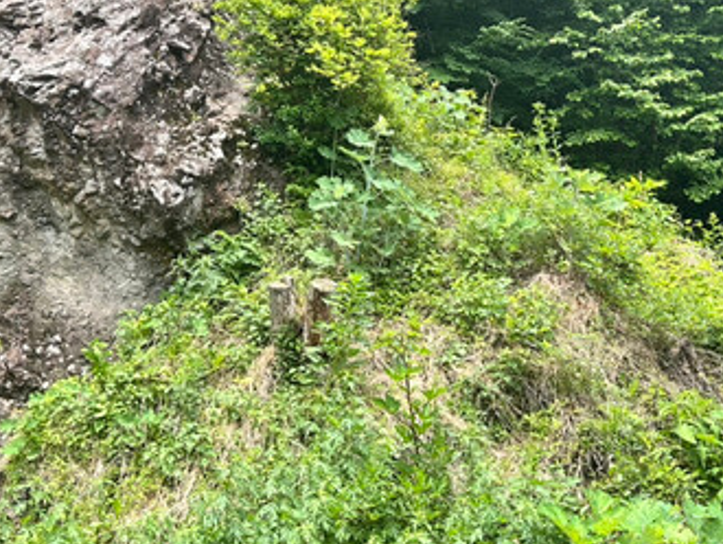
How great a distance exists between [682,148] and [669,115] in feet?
4.32

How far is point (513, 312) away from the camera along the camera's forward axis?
4505 mm

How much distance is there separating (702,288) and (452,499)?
2.80m

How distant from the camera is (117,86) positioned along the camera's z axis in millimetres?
5889

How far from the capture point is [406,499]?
327 cm

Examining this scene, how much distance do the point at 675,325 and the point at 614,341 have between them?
1.52 ft

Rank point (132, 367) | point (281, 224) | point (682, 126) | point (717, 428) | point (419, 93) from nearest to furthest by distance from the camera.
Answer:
point (717, 428) < point (132, 367) < point (281, 224) < point (419, 93) < point (682, 126)

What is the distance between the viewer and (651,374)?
4.48 m

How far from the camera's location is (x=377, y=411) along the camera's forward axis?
4.09 m

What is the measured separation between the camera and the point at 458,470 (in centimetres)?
362

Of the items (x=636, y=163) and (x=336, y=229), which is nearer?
(x=336, y=229)

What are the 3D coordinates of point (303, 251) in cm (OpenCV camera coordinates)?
(-45, -20, 553)

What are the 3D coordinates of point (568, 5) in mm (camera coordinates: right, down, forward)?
(3448, -4434, 10740)

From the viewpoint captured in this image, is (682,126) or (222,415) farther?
(682,126)

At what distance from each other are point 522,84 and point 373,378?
25.6 feet

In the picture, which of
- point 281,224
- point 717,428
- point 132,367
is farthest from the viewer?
point 281,224

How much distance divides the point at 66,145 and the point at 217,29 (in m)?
1.84

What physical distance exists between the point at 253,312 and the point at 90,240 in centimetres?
169

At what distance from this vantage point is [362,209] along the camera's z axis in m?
5.27

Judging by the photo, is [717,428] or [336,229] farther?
[336,229]

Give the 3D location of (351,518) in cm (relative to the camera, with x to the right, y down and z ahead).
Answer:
(-3, 106, 323)

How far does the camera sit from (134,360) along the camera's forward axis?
190 inches

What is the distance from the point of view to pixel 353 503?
10.6ft
